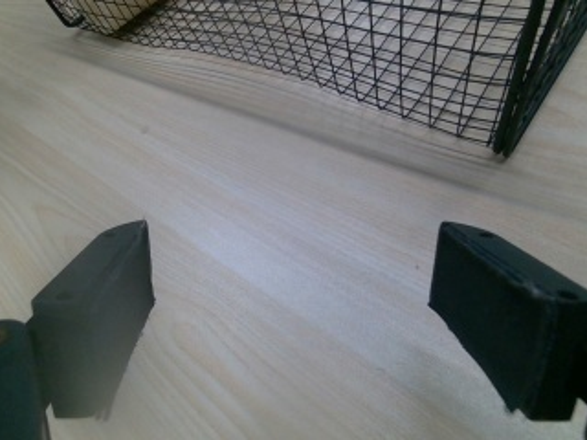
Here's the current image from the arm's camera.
- Of point [290, 422] and point [121, 143], which has the smaller depth? Reply in plain English.
- Looking at point [290, 422] and point [121, 143], the camera sits closer to point [290, 422].
- Which has the larger depth value, the basket at [419, 63] or point [391, 263]? Reply in plain English.
- Seen from the camera, of the basket at [419, 63] and point [391, 263] the further one is the basket at [419, 63].
- Is point [41, 68] nearer the camera than point [193, 294], or is it the reverse? Reply in plain English.
- The nearer to the camera, of point [41, 68] and point [193, 294], is point [193, 294].
- what's the real distance the basket at [419, 63] to point [290, 422]
Reply in plain English.
- Point [290, 422] lies at a distance from the basket at [419, 63] of about 18.2 cm.
- Find the distance between point [331, 297] and the camera. Reply in plain English.
- Point [331, 297] appears at a camera distance of 15.9 cm.
- Let me know the depth of point [116, 37]. Reply in plain English.
- Relative to the camera, point [116, 37] sits at a depth of 31.6 cm.
